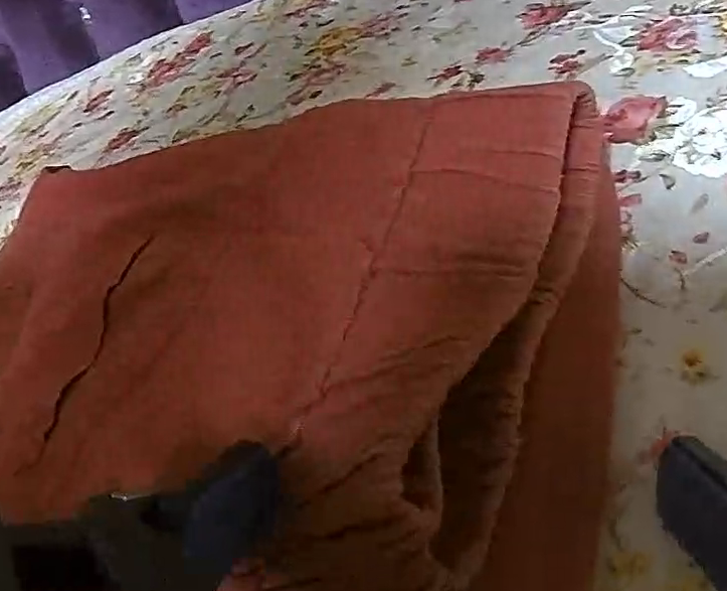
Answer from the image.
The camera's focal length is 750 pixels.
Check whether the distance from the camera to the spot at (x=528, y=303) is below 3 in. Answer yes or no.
No.
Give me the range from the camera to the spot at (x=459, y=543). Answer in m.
0.129 m.
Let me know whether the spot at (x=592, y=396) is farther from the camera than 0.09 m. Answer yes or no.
Yes.
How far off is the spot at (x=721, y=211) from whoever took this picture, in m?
0.186 m.
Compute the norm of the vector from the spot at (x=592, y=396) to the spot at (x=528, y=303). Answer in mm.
24 mm.
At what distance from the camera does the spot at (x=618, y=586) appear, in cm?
12.5 cm.
